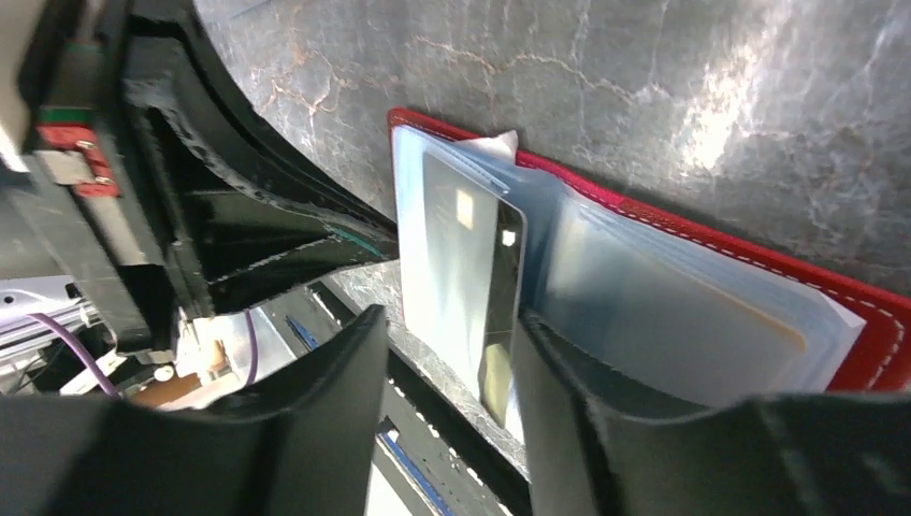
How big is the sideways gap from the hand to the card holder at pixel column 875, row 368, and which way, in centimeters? right 7.7
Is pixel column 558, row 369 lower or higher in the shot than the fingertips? lower
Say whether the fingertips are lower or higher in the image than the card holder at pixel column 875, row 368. higher
